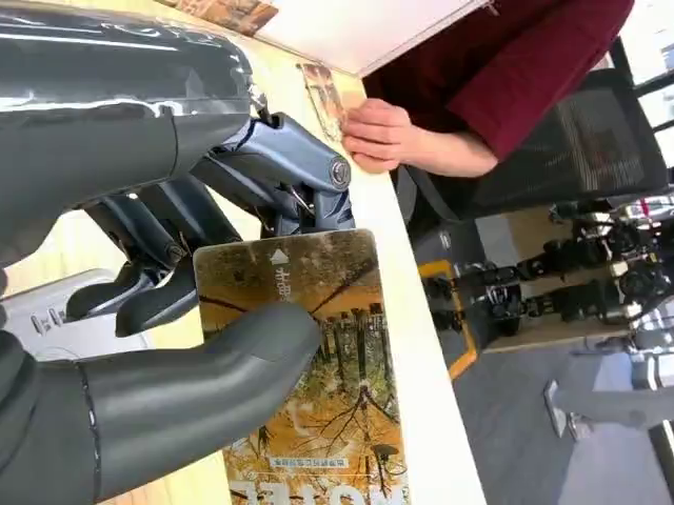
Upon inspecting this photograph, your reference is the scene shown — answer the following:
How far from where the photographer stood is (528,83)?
56.3 centimetres

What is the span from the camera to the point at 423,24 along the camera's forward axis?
46.1 centimetres

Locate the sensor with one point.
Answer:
(55, 317)

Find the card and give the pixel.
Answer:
(325, 368)

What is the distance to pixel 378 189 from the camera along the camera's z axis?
494mm

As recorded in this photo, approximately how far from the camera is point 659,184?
69.1 cm

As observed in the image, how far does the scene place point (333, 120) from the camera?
45.8 centimetres
